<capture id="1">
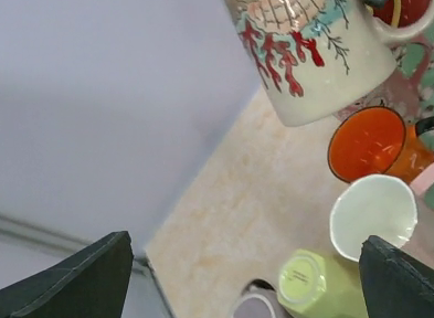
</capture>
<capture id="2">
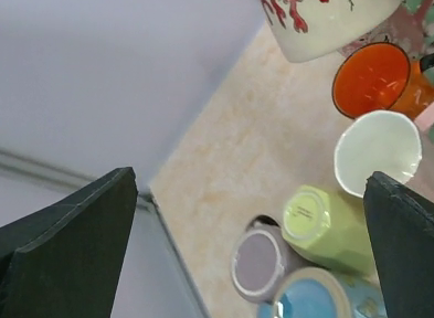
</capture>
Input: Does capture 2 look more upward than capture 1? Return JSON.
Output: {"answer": "no"}
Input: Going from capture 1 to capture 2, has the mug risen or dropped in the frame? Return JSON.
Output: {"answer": "risen"}
